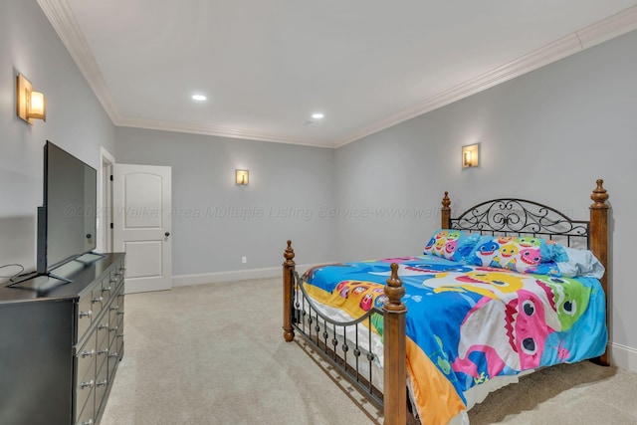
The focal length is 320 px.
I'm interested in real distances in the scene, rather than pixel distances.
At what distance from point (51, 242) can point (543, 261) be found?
3.25 meters

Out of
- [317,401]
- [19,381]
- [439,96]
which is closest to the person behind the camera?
[19,381]

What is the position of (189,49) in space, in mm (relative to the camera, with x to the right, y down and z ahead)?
(-1127, -1427, 2805)

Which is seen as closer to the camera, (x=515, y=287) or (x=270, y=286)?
(x=515, y=287)

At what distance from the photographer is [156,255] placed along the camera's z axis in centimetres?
486

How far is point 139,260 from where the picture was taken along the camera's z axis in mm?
4754

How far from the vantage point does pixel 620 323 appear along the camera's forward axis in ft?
8.20

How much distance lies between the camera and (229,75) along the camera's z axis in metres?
3.32

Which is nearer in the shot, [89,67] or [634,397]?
[634,397]

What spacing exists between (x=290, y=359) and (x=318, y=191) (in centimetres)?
404

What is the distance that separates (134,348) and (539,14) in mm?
4244

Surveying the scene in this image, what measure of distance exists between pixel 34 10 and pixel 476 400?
353 centimetres

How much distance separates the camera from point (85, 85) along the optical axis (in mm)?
3102

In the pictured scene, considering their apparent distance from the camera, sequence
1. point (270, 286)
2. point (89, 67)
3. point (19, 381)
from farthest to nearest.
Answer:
point (270, 286) → point (89, 67) → point (19, 381)

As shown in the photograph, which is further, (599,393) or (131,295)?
(131,295)

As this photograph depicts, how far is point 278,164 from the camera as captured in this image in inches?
233

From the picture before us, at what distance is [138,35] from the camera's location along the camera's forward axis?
260 cm

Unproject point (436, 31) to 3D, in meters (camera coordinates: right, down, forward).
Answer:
(0.95, -1.46, 2.58)

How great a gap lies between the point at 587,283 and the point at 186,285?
5.02 meters

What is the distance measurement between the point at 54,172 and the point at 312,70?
7.86ft

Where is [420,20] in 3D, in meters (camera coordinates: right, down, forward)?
(0.78, -1.46, 2.44)

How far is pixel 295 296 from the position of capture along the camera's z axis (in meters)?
3.00

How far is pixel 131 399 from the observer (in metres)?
2.10
